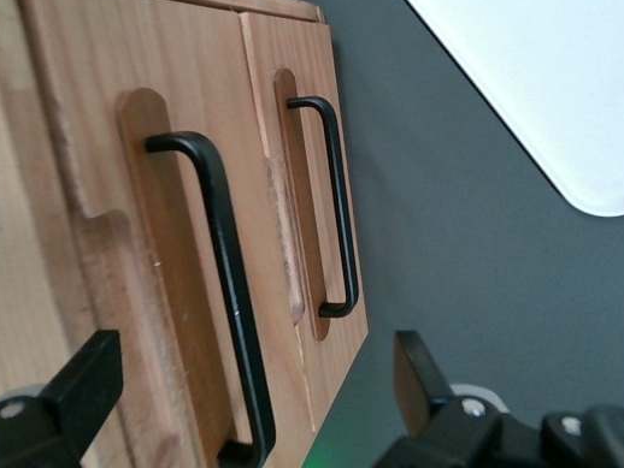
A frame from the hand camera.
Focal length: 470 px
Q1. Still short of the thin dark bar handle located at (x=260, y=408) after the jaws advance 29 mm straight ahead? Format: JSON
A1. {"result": true}

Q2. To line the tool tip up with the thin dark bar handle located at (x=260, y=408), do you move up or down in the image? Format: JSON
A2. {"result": "down"}

